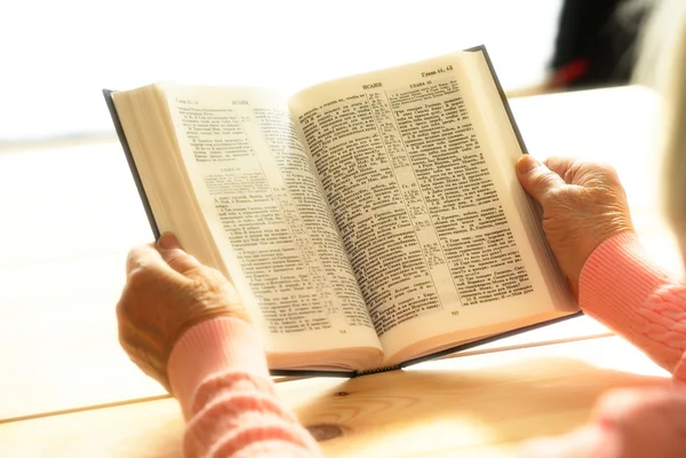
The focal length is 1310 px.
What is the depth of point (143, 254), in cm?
76.5
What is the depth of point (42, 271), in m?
0.995
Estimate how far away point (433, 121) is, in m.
0.885
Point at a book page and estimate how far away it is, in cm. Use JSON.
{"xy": [421, 203], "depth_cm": 85.8}
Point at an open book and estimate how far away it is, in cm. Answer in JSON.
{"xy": [352, 208], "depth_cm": 85.2}
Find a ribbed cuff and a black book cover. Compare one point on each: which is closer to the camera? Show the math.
Ribbed cuff: pixel (214, 356), depth: about 72.3 cm
Black book cover: pixel (371, 371), depth: about 84.0 cm
Comparison: 72.3 < 84.0
Closer: ribbed cuff
